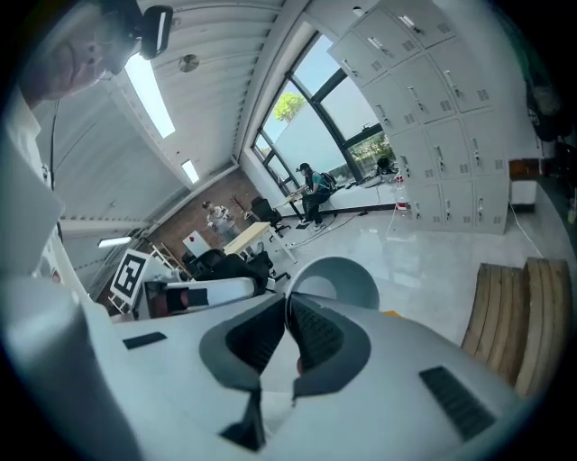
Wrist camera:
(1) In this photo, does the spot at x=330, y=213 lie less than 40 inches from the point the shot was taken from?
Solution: no
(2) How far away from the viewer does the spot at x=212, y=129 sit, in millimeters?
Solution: approx. 2220 millimeters
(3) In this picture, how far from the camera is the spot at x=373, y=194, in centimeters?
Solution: approx. 175.9 centimeters
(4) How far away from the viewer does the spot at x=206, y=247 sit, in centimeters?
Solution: approx. 375.3 centimeters
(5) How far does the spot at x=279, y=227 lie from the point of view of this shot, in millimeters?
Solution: approx. 3616 millimeters
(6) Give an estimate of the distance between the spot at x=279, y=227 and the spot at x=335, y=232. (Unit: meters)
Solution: approx. 1.806 meters
